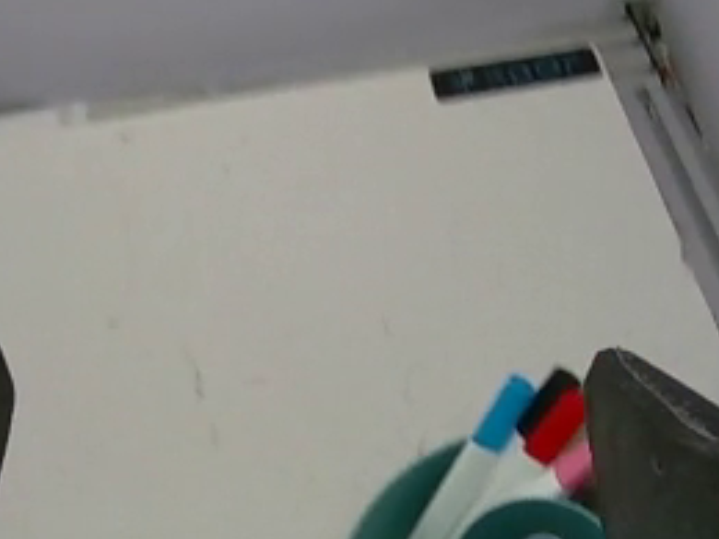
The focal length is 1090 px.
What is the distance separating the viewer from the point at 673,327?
576 millimetres

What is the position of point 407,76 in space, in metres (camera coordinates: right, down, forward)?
(0.032, -0.130, 0.729)

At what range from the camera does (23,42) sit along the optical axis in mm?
734

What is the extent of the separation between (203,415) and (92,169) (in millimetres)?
214

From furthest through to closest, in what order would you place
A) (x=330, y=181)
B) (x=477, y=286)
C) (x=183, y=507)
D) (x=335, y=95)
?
(x=335, y=95)
(x=330, y=181)
(x=477, y=286)
(x=183, y=507)

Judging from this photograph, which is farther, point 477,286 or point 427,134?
point 427,134

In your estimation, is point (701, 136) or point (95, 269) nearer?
point (95, 269)

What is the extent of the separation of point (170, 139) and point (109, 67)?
90 millimetres

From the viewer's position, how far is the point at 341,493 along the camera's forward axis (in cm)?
53.4

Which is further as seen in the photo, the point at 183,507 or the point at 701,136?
the point at 701,136

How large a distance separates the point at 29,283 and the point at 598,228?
1.107ft

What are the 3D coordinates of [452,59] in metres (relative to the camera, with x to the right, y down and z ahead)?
(0.063, -0.145, 0.745)

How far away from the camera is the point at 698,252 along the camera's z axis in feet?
2.019

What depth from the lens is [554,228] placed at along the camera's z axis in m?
0.630

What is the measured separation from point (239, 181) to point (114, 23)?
15.3 cm

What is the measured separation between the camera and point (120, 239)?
2.162 feet

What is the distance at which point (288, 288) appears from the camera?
621 millimetres

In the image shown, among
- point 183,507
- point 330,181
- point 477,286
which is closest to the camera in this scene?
point 183,507

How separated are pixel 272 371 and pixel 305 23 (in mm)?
280

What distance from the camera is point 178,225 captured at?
0.663 metres

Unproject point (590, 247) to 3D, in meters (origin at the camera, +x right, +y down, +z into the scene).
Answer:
(0.131, -0.013, 0.618)

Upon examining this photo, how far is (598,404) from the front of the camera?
0.482 feet

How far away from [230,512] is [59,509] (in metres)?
0.089
